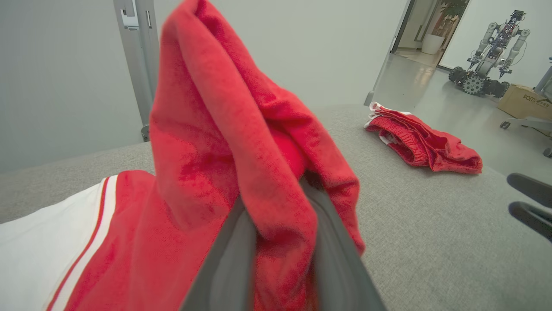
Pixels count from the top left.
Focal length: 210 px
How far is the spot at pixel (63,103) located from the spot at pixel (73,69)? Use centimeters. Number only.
8.0
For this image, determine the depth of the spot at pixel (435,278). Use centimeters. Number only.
18.8
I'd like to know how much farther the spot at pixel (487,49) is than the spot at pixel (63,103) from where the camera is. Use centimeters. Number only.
195.9
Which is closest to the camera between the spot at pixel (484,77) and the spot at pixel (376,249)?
spot at pixel (376,249)
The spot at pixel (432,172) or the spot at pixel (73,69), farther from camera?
spot at pixel (73,69)
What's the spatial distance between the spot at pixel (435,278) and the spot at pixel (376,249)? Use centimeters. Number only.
5.8
